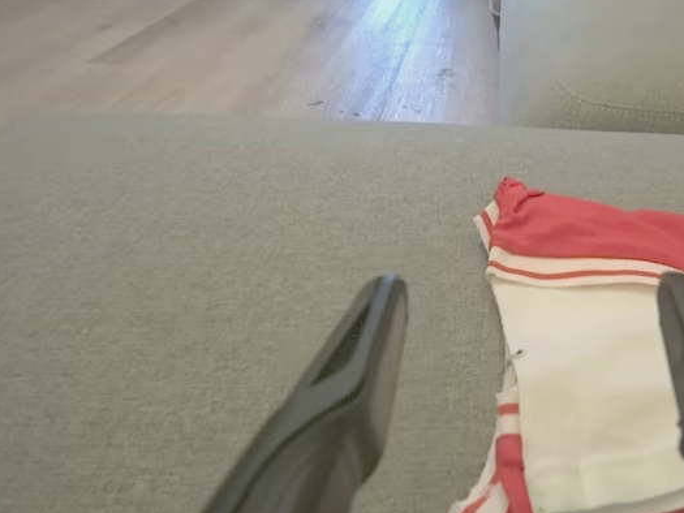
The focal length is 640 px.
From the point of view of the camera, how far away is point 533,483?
0.570ft

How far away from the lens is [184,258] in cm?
31.0

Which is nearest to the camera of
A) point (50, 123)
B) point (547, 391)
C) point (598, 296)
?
point (547, 391)

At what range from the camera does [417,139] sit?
414 millimetres

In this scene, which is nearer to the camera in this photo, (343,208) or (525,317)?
(525,317)

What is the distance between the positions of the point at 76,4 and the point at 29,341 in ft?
6.92

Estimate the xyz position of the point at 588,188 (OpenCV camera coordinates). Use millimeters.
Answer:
(134, -38, 334)

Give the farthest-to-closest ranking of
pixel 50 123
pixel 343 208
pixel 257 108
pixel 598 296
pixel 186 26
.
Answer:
pixel 186 26, pixel 257 108, pixel 50 123, pixel 343 208, pixel 598 296

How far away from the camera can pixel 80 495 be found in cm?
21.7

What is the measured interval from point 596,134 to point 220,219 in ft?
0.81

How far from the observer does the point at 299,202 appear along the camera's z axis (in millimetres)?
344

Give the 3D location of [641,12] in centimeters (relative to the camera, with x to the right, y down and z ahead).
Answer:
(36.9, -31.3, 73.4)

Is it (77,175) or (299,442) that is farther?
(77,175)

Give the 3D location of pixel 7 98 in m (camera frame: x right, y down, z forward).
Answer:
(-0.667, -0.327, 1.518)

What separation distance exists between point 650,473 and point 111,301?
0.22 meters

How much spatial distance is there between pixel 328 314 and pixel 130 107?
1308 millimetres

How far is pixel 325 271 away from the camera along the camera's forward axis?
11.44 inches

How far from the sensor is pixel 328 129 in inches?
17.30

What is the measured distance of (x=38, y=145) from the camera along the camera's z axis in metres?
0.45

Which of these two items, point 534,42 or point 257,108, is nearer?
point 534,42

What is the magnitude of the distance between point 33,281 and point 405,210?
16.1 centimetres

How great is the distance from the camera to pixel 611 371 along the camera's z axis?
0.651ft

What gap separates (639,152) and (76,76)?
1.50 m
